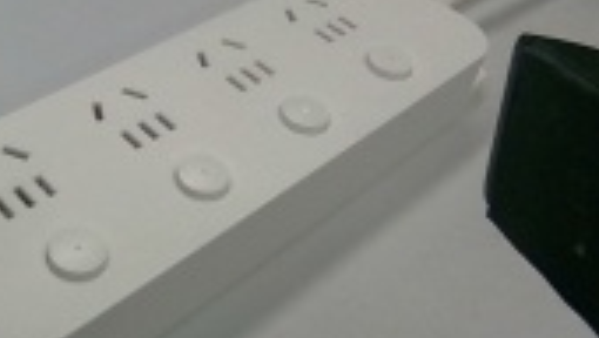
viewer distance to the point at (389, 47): 26.4 centimeters
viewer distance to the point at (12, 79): 26.3 centimeters
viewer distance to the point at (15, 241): 17.9 centimeters
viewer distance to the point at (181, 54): 24.1 centimeters
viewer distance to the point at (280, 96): 23.7 centimeters
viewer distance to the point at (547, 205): 9.8 centimeters
